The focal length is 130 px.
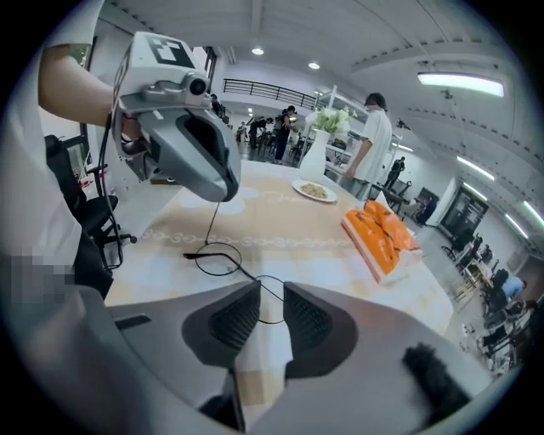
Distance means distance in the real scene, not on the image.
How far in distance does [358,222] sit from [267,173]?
365 mm

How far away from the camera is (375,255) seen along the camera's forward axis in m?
0.173

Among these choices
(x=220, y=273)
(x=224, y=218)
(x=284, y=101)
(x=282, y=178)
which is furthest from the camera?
(x=284, y=101)

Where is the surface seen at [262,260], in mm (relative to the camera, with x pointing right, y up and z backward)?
(-17, -56, -164)

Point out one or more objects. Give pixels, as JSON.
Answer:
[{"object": "glasses", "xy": [218, 257]}]

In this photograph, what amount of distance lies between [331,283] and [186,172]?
0.658 ft

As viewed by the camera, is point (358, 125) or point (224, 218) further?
point (358, 125)

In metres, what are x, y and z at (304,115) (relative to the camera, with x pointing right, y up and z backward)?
(1.211, 4.191, -4.247)

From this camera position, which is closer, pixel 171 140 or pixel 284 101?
pixel 171 140

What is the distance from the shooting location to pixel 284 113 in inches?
99.64

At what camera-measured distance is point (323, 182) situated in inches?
21.97

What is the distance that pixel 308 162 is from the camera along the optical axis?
1.612 ft

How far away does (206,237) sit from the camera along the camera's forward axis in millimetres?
175

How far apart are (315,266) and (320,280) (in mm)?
23

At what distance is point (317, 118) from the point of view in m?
0.408

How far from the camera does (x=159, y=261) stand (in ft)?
0.404

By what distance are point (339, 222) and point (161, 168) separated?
33.0 centimetres

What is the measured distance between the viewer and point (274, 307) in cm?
11.8
